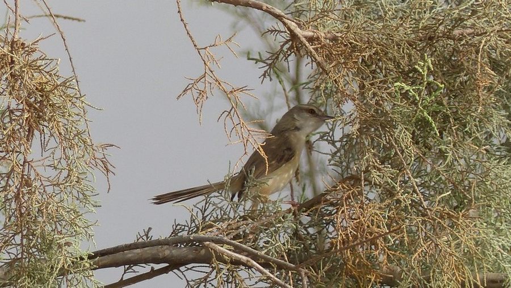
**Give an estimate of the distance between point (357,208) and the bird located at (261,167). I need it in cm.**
13.3

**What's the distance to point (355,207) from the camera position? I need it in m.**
0.560

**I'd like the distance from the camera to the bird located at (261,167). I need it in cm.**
68.1

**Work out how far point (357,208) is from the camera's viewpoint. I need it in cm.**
55.8

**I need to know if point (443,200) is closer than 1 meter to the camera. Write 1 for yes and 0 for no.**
1

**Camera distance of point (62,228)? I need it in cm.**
54.6

